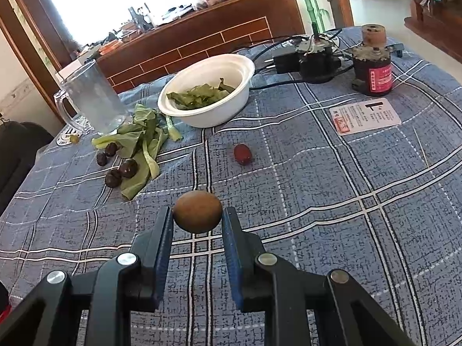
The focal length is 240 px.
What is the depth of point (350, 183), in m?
0.183
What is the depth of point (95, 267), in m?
0.224
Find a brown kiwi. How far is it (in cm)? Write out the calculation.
Pixel: (197, 210)
Endpoints: (190, 232), (204, 190)
Size in pixels = √((204 - 190)² + (232 - 190)²) = 44 px
True size ≈ 2.3 cm
Distance = focal length · true size / size in pixels = 240 · 2.3 / 44 = 12.5 cm
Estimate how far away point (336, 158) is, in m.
0.210
